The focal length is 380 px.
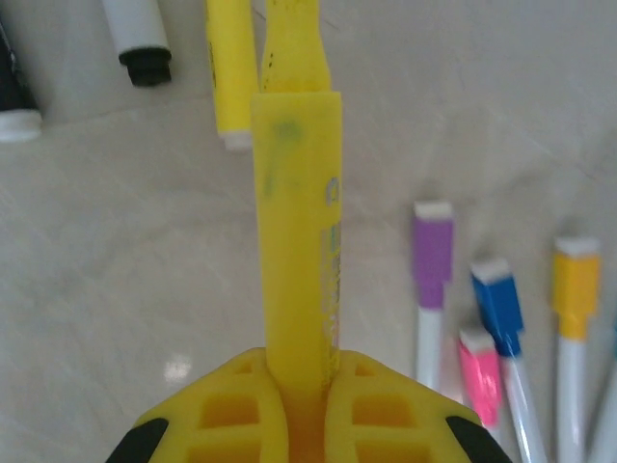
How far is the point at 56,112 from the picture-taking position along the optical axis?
0.13 metres

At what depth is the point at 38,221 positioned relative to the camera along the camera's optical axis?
14.1cm

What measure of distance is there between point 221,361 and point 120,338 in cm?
4.1

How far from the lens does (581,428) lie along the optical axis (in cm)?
15.8

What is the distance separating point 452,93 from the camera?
0.14m

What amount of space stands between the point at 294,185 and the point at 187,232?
87 mm

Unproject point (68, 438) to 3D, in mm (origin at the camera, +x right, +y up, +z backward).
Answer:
(-101, -88, -161)

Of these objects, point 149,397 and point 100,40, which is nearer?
point 100,40

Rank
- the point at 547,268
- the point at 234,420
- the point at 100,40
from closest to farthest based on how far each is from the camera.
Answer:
the point at 234,420, the point at 100,40, the point at 547,268

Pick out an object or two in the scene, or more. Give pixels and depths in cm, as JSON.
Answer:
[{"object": "yellow pen", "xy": [297, 222], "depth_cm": 7.0}]

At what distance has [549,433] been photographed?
166 millimetres

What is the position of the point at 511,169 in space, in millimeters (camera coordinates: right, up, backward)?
(79, 24, -142)

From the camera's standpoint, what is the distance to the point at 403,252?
5.80 inches

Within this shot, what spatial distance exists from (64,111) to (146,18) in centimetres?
4.7

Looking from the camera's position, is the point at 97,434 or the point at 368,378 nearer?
the point at 368,378

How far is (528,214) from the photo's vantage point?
0.14 m

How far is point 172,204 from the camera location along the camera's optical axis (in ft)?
0.46
